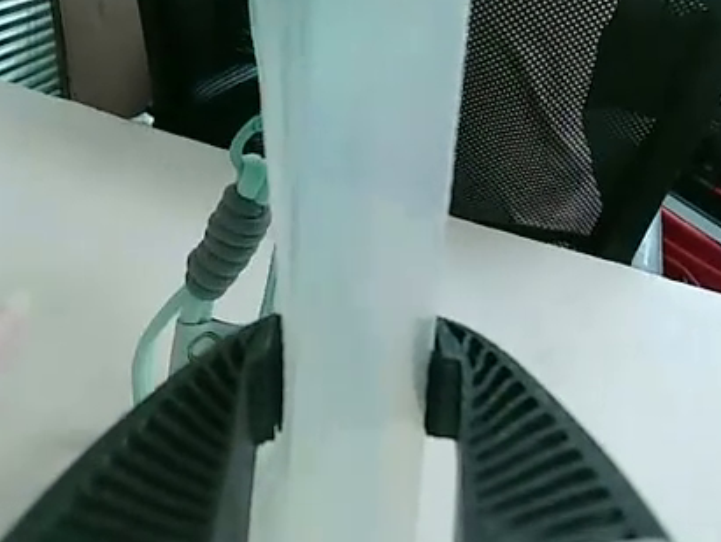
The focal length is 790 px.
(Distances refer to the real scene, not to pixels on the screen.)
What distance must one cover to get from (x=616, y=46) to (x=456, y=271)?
0.230 m

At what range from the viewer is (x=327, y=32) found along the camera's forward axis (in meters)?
0.101

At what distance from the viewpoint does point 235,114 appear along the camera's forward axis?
71.3 centimetres

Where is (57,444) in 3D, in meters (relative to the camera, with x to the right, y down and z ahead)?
(-0.107, 0.061, 0.291)

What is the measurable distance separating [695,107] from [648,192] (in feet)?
0.288

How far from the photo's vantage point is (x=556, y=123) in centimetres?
60.7

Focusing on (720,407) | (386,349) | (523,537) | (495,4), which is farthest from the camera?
(495,4)

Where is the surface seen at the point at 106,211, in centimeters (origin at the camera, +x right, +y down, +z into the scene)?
(-13.2, -3.1, 41.7)

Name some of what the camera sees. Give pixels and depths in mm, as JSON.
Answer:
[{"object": "pouch", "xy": [353, 118], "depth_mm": 107}]

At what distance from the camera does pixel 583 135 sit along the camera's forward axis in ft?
2.003

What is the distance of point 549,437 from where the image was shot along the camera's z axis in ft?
0.341

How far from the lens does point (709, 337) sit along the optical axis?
1.409ft

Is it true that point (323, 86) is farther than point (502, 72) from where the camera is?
No

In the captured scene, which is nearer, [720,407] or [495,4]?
[720,407]

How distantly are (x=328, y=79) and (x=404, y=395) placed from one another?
56mm

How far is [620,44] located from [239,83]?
1.070 feet

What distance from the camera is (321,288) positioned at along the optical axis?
0.121m

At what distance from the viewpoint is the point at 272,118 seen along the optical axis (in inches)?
4.35
